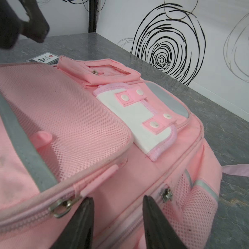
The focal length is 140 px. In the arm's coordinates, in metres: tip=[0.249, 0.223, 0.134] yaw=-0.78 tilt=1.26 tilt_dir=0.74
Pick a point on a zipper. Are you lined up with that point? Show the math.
Zipper: pixel (167, 194)
Going straight down, the gripper lands at: (112, 211)
Error right in the image ≈ 0.054 m
Error up in the image ≈ 0.018 m
Image right, in the arm's axes = (cos(yaw), sin(yaw)) = (cos(-0.78), sin(-0.78)) = (0.711, -0.703)
Image up, in the arm's axes = (-sin(yaw), cos(yaw)) = (0.703, 0.711)
Move = error right · image right + error up · image up = 0.054 · (0.711, -0.703) + 0.018 · (0.703, 0.711) = (0.051, -0.025) m
New position = tip + move = (0.249, 0.223) + (0.051, -0.025) = (0.300, 0.198) m
Distance to move = √(0.051² + (-0.025)²) = 0.057 m
Lined up (within 0.02 m)? 0.057 ≥ 0.02, so no
